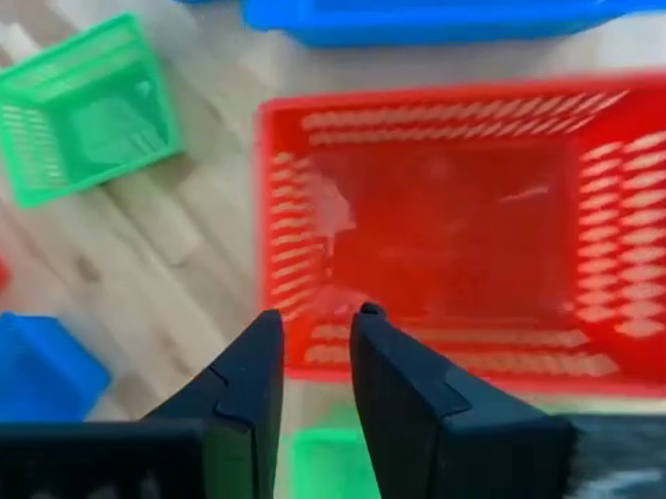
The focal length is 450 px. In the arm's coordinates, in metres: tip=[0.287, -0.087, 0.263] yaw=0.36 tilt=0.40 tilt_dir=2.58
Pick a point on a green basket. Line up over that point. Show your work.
Green basket: pixel (78, 103)
Spot straight below the gripper: (360, 273)
Gap right in the picture ≈ -0.269 m
Gap up in the picture ≈ 0.142 m
Picture right, in the arm's axes = (cos(yaw), sin(yaw)) = (cos(0.36), sin(0.36)) = (0.936, 0.352)
Picture up, in the arm's axes = (-sin(yaw), cos(yaw)) = (-0.352, 0.936)
Move = gap right × picture right + gap up × picture up = -0.269 × (0.936, 0.352) + 0.142 × (-0.352, 0.936) = (-0.302, 0.038) m
Target = tip + move = (0.287, -0.087) + (-0.302, 0.038) = (-0.015, -0.049) m
Length of the move = √((-0.302)² + 0.038²) = 0.304 m
Lined up already (within 0.02 m)? 0.304 ≥ 0.02, so no
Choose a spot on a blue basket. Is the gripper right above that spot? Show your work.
Blue basket: pixel (32, 379)
Spot straight below the gripper: (360, 273)
Gap right in the picture ≈ -0.333 m
Gap up in the picture ≈ -0.126 m
Picture right, in the arm's axes = (cos(yaw), sin(yaw)) = (cos(0.36), sin(0.36)) = (0.936, 0.352)
Picture up, in the arm's axes = (-sin(yaw), cos(yaw)) = (-0.352, 0.936)
Move = gap right × picture right + gap up × picture up = -0.333 × (0.936, 0.352) + (-0.126) × (-0.352, 0.936) = (-0.267, -0.235) m
Target = tip + move = (0.287, -0.087) + (-0.267, -0.235) = (0.020, -0.322) m
Length of the move = √((-0.267)² + (-0.235)²) = 0.356 m
Lined up (within 0.02 m)? 0.356 ≥ 0.02, so no
